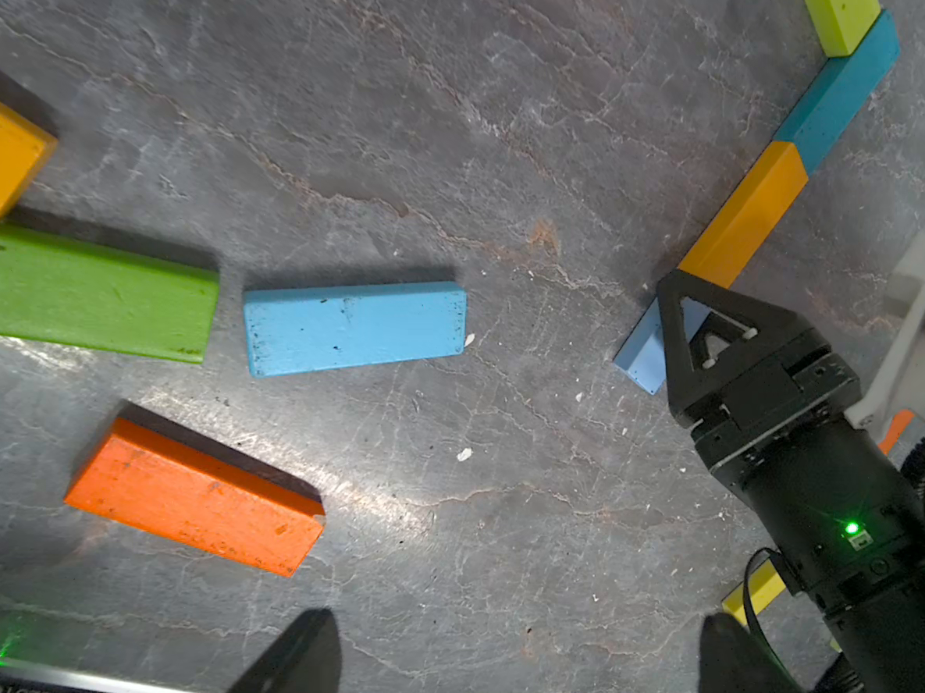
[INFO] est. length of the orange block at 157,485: 8.8 cm
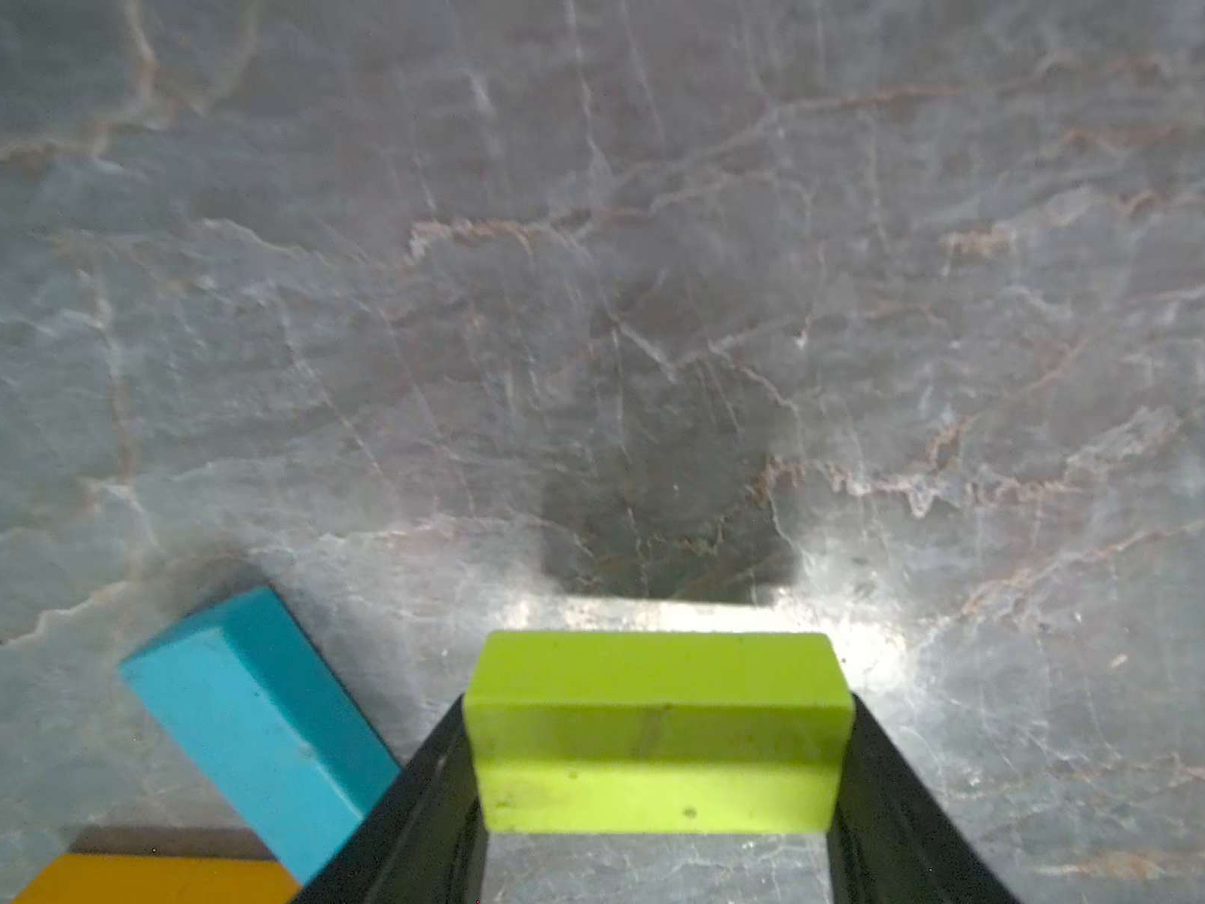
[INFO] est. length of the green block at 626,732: 6.1 cm
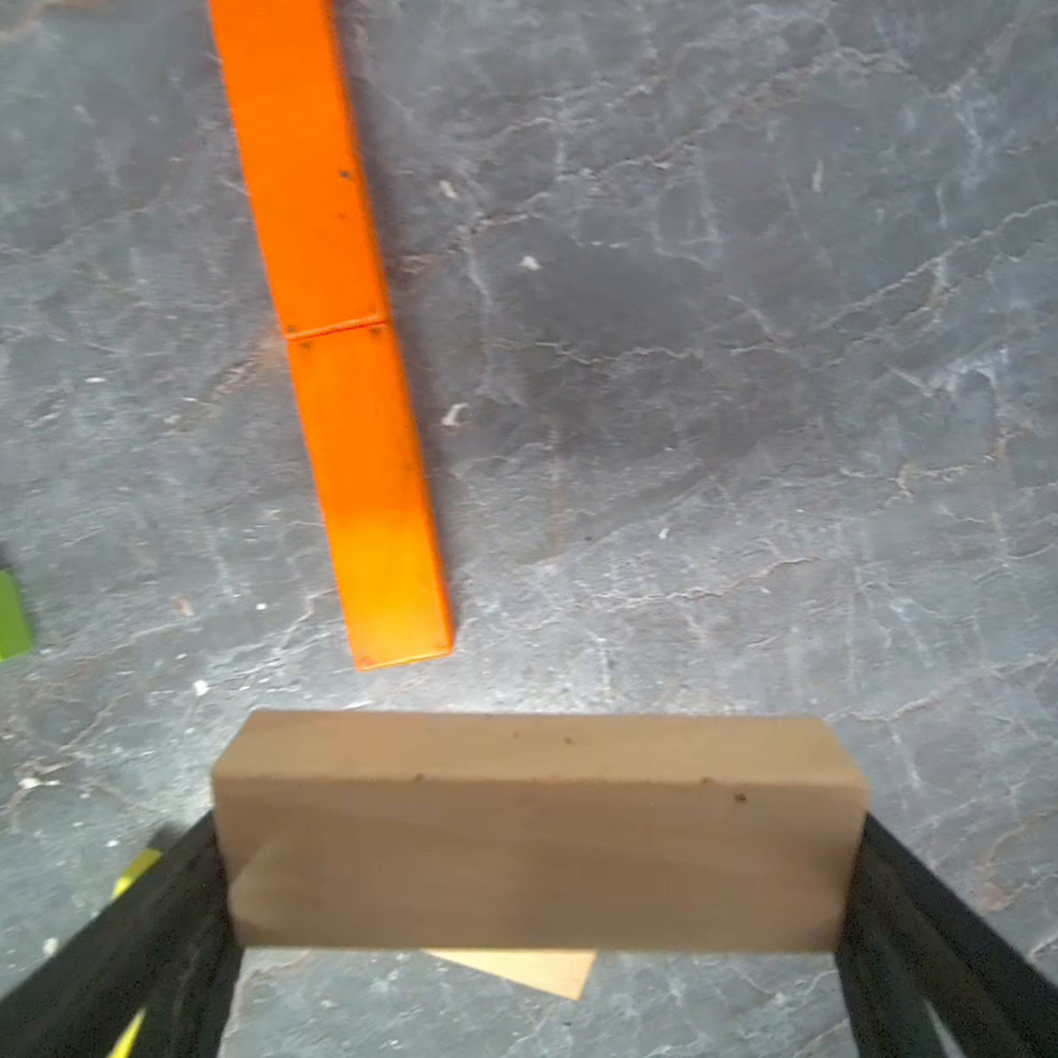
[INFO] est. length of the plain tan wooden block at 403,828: 8.9 cm
